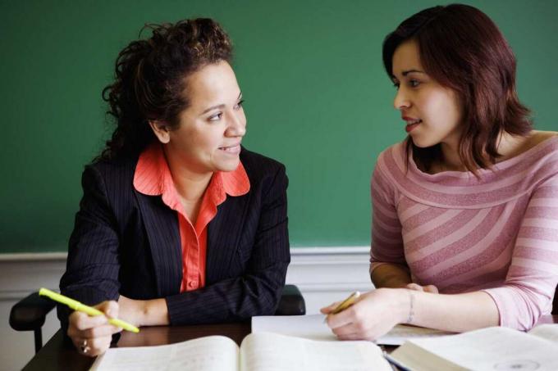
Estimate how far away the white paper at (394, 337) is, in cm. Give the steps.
Opposite edges: (251, 319), (448, 334)
Actual size ≈ 37.1 cm
Apparent size = √((448 − 251)² + (334 − 319)²) = 198 px
Focal length ≈ 600 px
Distance = focal length × actual size / apparent size = 600 × 37.1 / 198 = 112.4 cm
